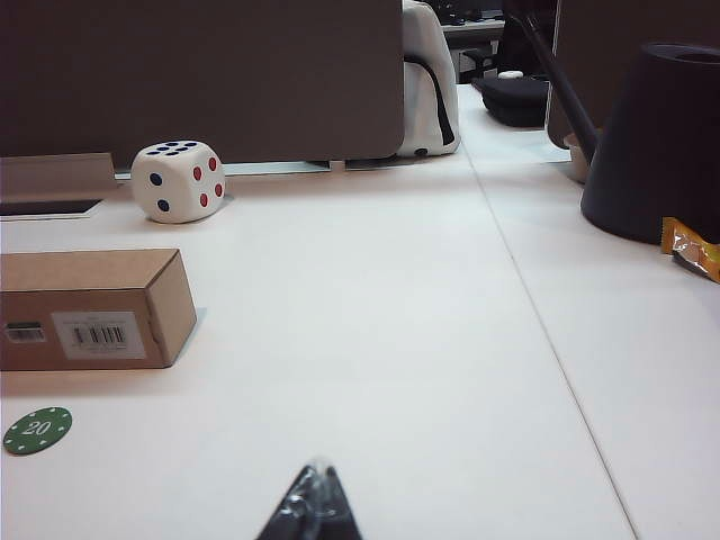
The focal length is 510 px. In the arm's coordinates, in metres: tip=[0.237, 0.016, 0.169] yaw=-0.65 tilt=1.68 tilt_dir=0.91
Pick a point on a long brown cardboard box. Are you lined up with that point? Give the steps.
Long brown cardboard box: at (91, 307)
Going straight down, the gripper lands: below the picture
Error right in the picture ≈ -0.191 m
Error up in the picture ≈ 0.233 m
Picture right, in the arm's axes = (cos(yaw), sin(yaw)) = (cos(-0.65), sin(-0.65)) = (0.796, -0.605)
Picture up, in the arm's axes = (-sin(yaw), cos(yaw)) = (0.605, 0.796)
Move = error right × picture right + error up × picture up = -0.191 × (0.796, -0.605) + 0.233 × (0.605, 0.796) = (-0.011, 0.301) m
Target = tip + move = (0.237, 0.016) + (-0.011, 0.301) = (0.226, 0.317) m
Distance to move = √((-0.011)² + 0.301²) = 0.301 m
Lined up (within 0.02 m)? 0.301 ≥ 0.02, so no
